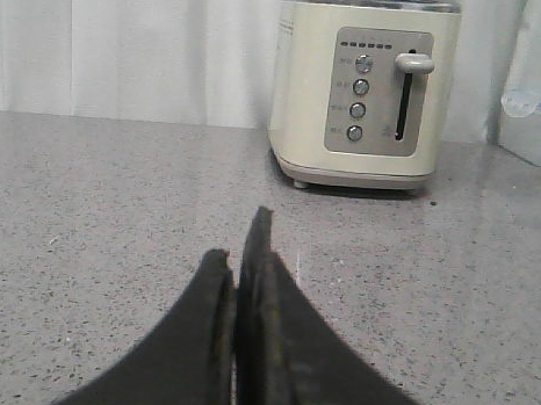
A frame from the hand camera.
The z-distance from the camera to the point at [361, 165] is 0.517 m.
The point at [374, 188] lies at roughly 0.565 m from the camera.
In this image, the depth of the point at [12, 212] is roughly 0.436 m.
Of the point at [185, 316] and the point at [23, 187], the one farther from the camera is the point at [23, 187].
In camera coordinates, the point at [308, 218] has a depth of 0.474 m.
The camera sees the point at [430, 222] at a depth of 0.492 m.
